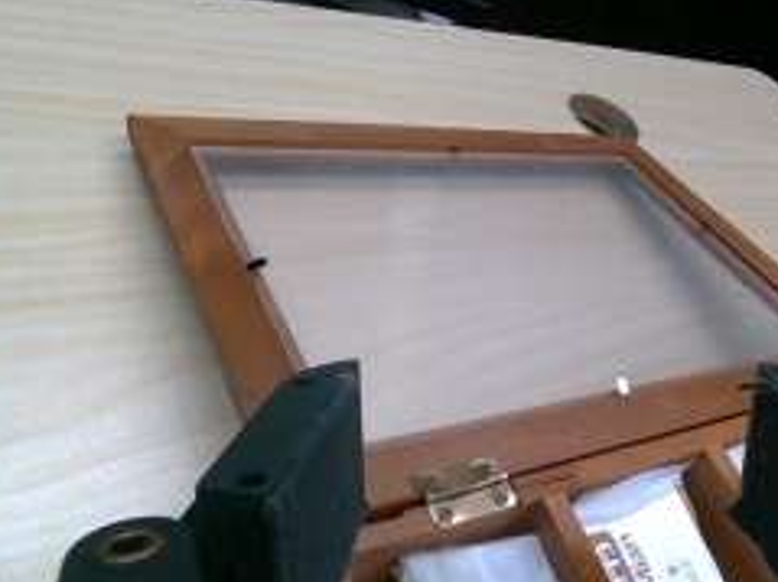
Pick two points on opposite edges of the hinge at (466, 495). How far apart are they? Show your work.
Actual size: about 1.5 cm
Edges: (458, 465), (473, 519)
Size in pixels = sqrt((473 - 458)^2 + (519 - 465)^2) = 56 px
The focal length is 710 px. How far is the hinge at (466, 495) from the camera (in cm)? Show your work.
Distance from the camera = focal length * actual size / size in pixels = 710 * 1.5 / 56 = 19.0 cm
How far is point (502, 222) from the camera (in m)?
0.336
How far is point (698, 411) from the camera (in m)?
0.232
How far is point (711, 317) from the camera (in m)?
0.356
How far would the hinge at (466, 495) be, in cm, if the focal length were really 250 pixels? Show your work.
Distance from the camera = focal length * actual size / size in pixels = 250 * 1.5 / 56 = 6.7 cm
